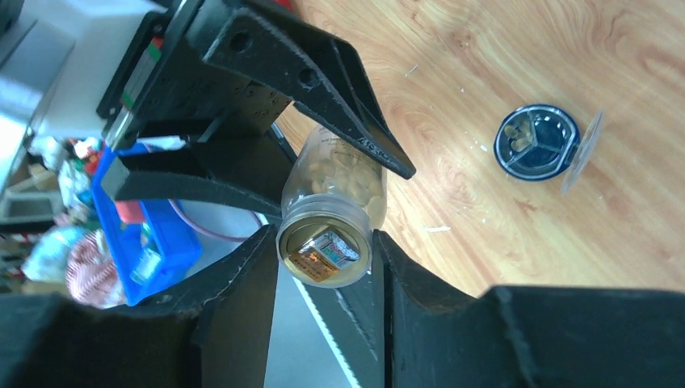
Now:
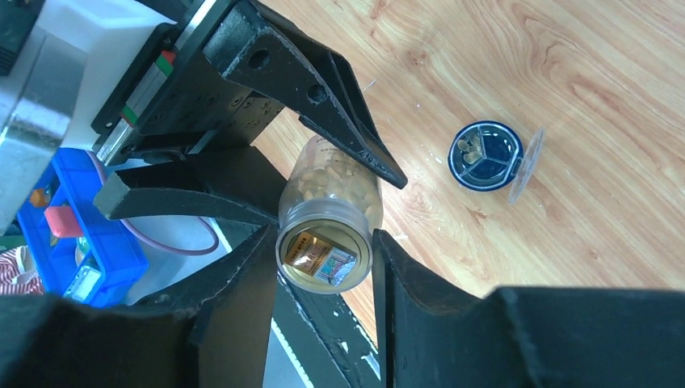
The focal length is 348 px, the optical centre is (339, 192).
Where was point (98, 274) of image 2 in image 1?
[159, 257]
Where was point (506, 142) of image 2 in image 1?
[560, 127]
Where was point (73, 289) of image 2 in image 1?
[138, 270]
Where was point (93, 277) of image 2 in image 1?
[155, 260]
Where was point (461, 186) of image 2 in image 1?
[508, 175]
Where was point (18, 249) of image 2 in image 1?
[98, 232]
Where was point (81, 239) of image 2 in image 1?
[144, 225]
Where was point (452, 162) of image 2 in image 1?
[498, 149]
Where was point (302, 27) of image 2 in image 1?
[343, 14]
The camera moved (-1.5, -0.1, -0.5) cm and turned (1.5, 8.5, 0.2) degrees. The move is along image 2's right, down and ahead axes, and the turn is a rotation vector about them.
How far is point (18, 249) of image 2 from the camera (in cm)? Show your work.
In image 1: (98, 232)
Lens distortion: small
Corrected for the turn = (98, 232) rotated by (-1.5, -8.5, -0.2) degrees = (11, 248)
Shift in x = 11 − 18 = -7 px, too small to triangulate
Estimated depth ≈ 101.9 cm
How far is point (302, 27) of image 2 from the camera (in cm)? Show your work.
In image 1: (343, 14)
Lens distortion: small
Corrected for the turn = (343, 14) rotated by (-1.5, -8.5, -0.2) degrees = (291, 24)
Shift in x = 291 − 302 = -11 px
Pixels from centre = 291 − 339 = -48 px
Depth = (focal length × move right − pixels from centre × move ahead) ÷ shift = (348 × (-1.5) − (-48) × (-0.5)) ÷ (-11) = (-522 − 24) ÷ (-11) = -546 ÷ (-11) = 49.6 cm
